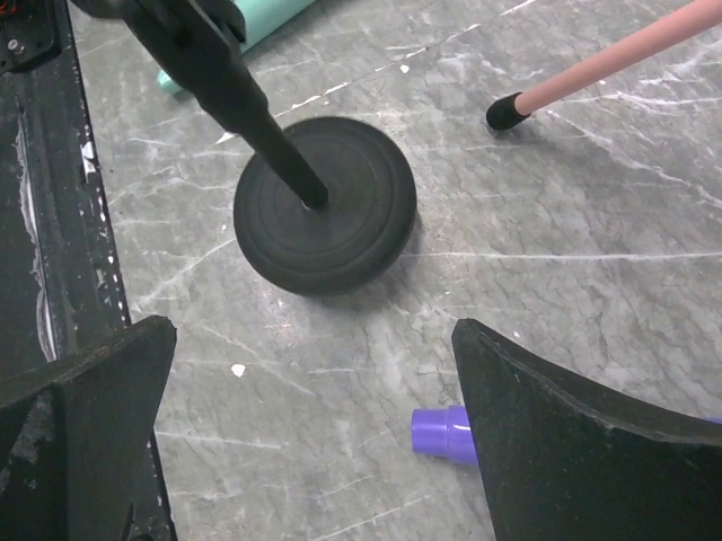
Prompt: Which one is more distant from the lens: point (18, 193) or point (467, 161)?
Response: point (18, 193)

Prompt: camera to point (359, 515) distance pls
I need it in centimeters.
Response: 29.7 centimetres

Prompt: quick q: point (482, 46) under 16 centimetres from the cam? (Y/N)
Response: N

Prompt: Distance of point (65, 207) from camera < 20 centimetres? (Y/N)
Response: N

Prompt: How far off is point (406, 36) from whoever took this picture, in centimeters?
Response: 36.2 centimetres

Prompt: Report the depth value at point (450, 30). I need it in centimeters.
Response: 35.6 centimetres

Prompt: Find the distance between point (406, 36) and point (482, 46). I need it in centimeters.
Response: 5.5 centimetres

